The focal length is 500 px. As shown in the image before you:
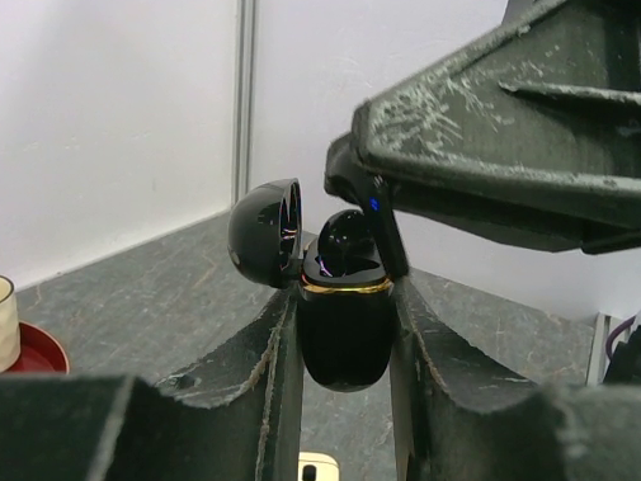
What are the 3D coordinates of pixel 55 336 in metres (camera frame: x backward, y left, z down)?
(-0.618, 0.316, 0.115)

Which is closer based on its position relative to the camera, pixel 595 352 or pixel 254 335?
pixel 254 335

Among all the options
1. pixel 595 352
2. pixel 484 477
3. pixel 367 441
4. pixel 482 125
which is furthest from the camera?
pixel 595 352

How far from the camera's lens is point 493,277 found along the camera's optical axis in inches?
32.75

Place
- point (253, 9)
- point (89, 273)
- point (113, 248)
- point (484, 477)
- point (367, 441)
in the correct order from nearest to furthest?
point (484, 477)
point (367, 441)
point (89, 273)
point (113, 248)
point (253, 9)

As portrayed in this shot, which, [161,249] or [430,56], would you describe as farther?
[161,249]

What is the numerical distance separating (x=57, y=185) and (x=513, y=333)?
0.693 meters

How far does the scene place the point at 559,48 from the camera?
11.0cm

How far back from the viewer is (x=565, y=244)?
13.7 cm

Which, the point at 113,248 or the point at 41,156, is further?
the point at 113,248

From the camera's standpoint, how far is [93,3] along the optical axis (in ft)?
2.295

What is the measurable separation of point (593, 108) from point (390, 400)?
1.642ft

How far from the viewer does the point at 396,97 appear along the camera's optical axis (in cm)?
9.5

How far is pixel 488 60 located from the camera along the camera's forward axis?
4.07 inches

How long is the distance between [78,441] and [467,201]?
100 mm

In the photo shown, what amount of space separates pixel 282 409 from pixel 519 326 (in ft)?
2.316

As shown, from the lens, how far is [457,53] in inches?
3.98

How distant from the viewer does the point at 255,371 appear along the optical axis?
8.4 centimetres

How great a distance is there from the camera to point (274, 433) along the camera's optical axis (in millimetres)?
81

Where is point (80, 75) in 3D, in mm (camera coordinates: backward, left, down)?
(-718, 338, -234)

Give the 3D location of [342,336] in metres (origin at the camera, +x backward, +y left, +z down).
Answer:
(-0.118, -0.005, 0.023)

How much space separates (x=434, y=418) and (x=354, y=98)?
0.861 m

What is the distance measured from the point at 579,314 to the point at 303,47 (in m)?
0.665
